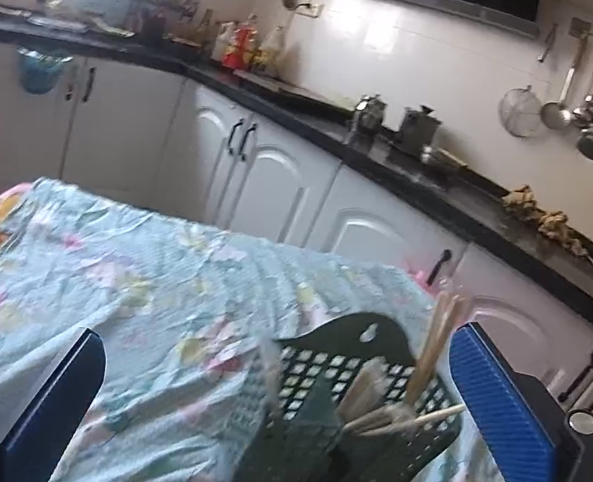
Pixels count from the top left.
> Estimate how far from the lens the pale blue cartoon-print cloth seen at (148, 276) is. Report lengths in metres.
0.53 m
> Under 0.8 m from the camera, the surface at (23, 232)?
yes
